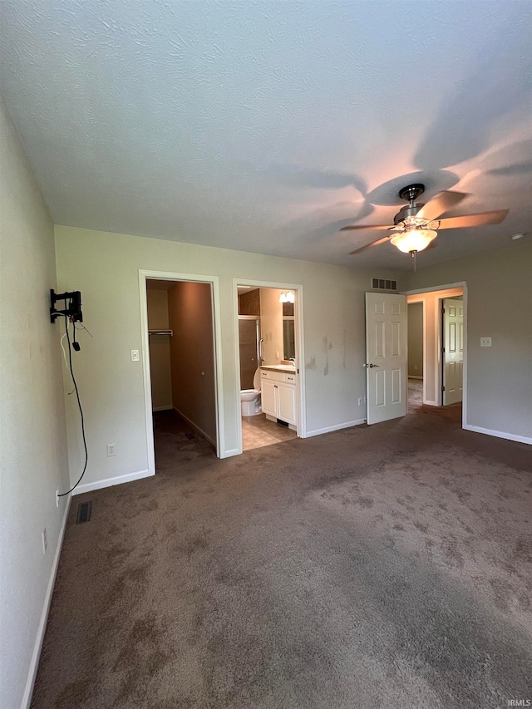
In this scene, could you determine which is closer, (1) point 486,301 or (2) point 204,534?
(2) point 204,534

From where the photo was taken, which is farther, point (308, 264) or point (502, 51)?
point (308, 264)

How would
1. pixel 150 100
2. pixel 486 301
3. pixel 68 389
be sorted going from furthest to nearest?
pixel 486 301
pixel 68 389
pixel 150 100

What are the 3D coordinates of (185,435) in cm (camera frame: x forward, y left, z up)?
(435, 121, -121)

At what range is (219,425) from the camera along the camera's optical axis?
3.41 meters

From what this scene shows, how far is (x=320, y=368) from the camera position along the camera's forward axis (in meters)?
4.15

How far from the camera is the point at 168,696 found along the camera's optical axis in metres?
1.13

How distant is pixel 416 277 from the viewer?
15.6 ft

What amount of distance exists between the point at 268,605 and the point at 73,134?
2.63 m

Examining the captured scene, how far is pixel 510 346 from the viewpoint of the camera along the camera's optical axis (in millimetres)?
3725

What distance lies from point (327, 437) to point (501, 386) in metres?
2.38

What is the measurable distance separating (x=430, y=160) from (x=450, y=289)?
3.58m

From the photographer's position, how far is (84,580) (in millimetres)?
1699

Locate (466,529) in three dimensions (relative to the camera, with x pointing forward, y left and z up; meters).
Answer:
(2.04, -1.42, -1.23)

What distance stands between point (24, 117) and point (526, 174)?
2.93m

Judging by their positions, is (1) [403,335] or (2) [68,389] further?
(1) [403,335]

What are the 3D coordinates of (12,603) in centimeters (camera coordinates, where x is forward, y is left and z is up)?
(105, 92, -90)

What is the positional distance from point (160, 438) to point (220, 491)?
1914 millimetres

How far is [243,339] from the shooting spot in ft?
18.8

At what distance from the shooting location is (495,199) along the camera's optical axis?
2.27 m

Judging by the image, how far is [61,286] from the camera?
8.59 feet

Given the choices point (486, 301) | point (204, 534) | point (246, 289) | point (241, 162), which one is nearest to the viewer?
point (241, 162)

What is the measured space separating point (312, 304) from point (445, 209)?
1.89 m
